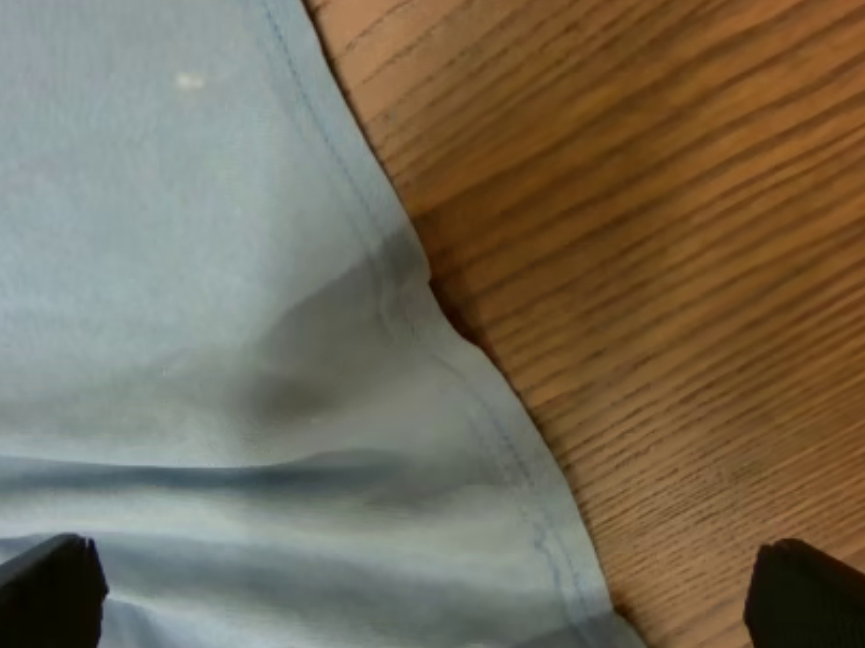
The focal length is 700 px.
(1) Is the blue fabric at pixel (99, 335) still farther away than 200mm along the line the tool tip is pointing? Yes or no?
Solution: no
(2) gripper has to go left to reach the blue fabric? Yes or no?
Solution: yes
